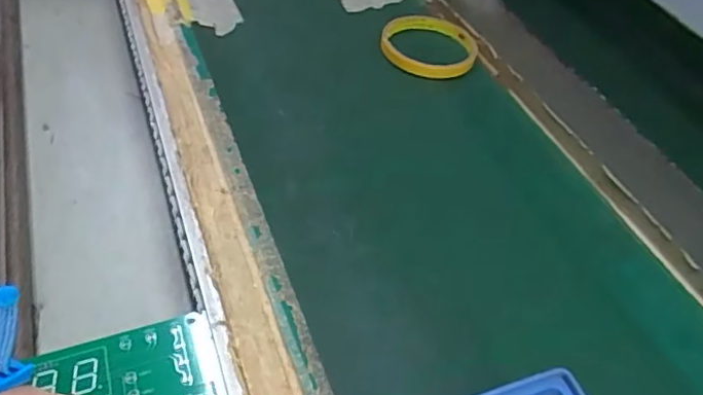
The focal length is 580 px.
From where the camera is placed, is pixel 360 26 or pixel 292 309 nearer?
pixel 292 309

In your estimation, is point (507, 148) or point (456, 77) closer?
point (507, 148)

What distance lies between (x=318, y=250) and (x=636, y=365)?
193 millimetres

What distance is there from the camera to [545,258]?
1.198 ft

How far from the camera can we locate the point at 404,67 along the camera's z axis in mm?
499

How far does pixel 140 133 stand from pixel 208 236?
0.29m

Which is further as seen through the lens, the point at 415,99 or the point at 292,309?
the point at 415,99

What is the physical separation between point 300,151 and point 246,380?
0.584 feet

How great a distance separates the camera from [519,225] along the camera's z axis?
38.4 cm

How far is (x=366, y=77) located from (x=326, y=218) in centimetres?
15.8

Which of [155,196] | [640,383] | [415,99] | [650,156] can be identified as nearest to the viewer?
[640,383]

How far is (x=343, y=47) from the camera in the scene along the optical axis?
0.51 m

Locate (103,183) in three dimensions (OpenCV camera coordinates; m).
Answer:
(-0.232, -0.013, 0.548)

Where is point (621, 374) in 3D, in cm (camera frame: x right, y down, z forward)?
(14.9, 9.8, 31.9)

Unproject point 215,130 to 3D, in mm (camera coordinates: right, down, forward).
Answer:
(-98, -48, 420)

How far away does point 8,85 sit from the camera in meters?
0.57

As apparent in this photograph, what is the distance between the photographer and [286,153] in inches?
16.57

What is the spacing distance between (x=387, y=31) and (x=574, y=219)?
0.23 metres

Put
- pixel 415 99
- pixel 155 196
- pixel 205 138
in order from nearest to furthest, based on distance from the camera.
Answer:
pixel 205 138 → pixel 415 99 → pixel 155 196

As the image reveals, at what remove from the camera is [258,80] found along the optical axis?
0.49 m

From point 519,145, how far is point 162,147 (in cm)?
26.2

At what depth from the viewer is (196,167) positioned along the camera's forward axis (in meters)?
0.40

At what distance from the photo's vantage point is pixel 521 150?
1.426 ft
